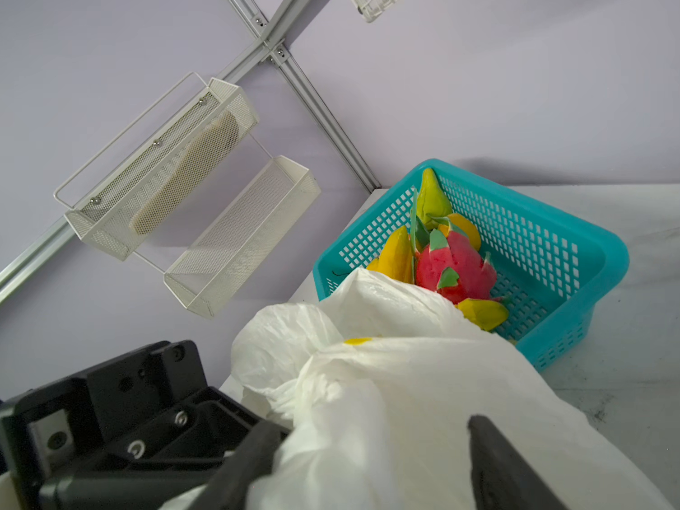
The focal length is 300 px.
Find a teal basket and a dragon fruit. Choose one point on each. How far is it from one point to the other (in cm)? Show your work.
Teal basket: at (561, 261), depth ≈ 29.2 cm
Dragon fruit: at (452, 272), depth ≈ 30.9 cm
Offset across the image ≈ 10.1 cm
Depth offset = 30.9 - 29.2 = 1.7 cm
Total distance = sqrt(offset across the image^2 + depth offset^2) = sqrt(10.1^2 + 1.7^2) = 10.2 cm
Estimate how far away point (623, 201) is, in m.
0.360
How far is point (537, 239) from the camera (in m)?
0.310
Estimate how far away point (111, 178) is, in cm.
54.7
